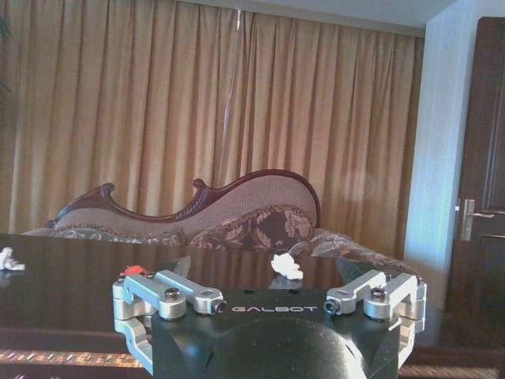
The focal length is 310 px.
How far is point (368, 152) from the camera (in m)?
2.627
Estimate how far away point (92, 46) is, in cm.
235.5
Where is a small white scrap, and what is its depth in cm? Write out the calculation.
Pixel: (282, 264)
Edges: (274, 258), (302, 274)
Apparent size = √((302 − 274)² + (274 − 258)²) = 32 px
Actual size ≈ 6.6 cm
Depth = focal length × actual size / apparent size = 310 × 6.6 / 32 = 63.9 cm
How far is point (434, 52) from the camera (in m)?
2.110
